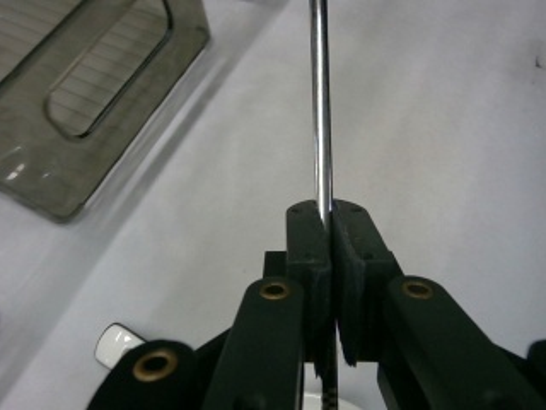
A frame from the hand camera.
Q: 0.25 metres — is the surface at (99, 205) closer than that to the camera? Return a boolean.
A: True
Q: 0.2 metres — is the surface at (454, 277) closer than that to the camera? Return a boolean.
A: True
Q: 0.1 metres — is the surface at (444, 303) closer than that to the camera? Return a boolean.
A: True
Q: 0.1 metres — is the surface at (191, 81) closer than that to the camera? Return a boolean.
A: False
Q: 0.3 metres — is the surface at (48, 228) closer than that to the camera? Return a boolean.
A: True
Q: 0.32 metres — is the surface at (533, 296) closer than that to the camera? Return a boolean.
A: True
